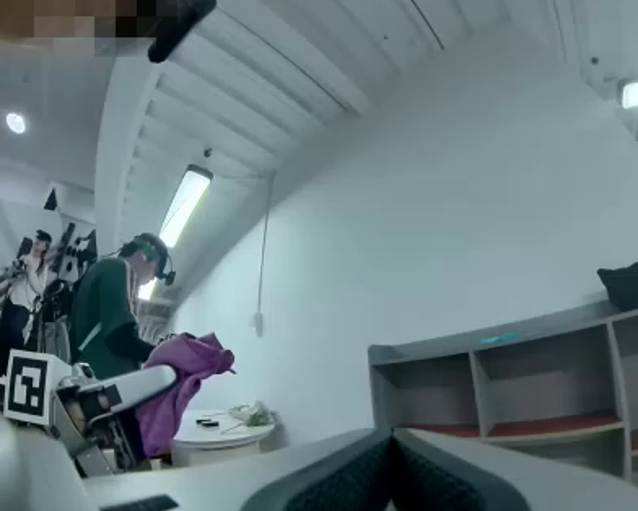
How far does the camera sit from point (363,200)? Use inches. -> Around 45.4 inches.
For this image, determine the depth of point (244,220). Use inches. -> Point (244,220) sits about 95.1 inches away.
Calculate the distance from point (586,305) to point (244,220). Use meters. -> About 2.485 meters, straight-line.
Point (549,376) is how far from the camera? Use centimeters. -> Around 37.2 centimeters.
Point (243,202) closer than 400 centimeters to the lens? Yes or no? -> yes
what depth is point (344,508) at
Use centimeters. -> 5.3 centimeters from the camera.
